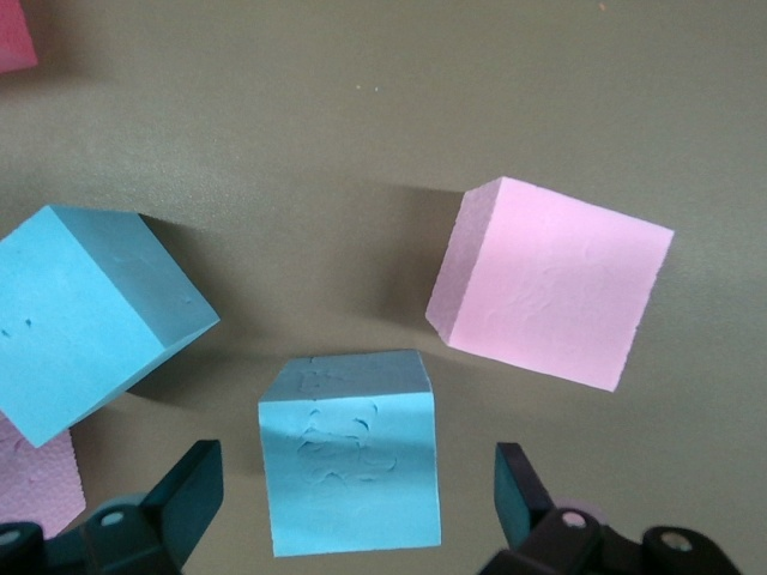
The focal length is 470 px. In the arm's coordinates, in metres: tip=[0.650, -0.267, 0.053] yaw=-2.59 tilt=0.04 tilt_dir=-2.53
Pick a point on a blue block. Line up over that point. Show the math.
Blue block: at (350, 449)
Spot straight below the gripper: (358, 468)
Gap right in the picture ≈ -0.003 m
Gap up in the picture ≈ 0.009 m
Picture right, in the arm's axes = (cos(yaw), sin(yaw)) = (cos(-2.59), sin(-2.59)) = (-0.852, -0.524)
Picture up, in the arm's axes = (-sin(yaw), cos(yaw)) = (0.524, -0.852)
Move = gap right × picture right + gap up × picture up = -0.003 × (-0.852, -0.524) + 0.009 × (0.524, -0.852) = (0.007, -0.006) m
Goal = tip + move = (0.650, -0.267) + (0.007, -0.006) = (0.657, -0.273) m
Distance to move = √(0.007² + (-0.006)²) = 0.009 m
Lined up already (within 0.02 m)? 0.009 < 0.02, so yes
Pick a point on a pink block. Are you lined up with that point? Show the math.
Pink block: at (551, 282)
Spot straight below the gripper: (358, 468)
Gap right in the picture ≈ 0.067 m
Gap up in the picture ≈ 0.065 m
Picture right, in the arm's axes = (cos(yaw), sin(yaw)) = (cos(-2.59), sin(-2.59)) = (-0.852, -0.524)
Picture up, in the arm's axes = (-sin(yaw), cos(yaw)) = (0.524, -0.852)
Move = gap right × picture right + gap up × picture up = 0.067 × (-0.852, -0.524) + 0.065 × (0.524, -0.852) = (-0.023, -0.090) m
Goal = tip + move = (0.650, -0.267) + (-0.023, -0.090) = (0.627, -0.357) m
Distance to move = √((-0.023)² + (-0.090)²) = 0.093 m
Lined up (within 0.02 m)? 0.093 ≥ 0.02, so no
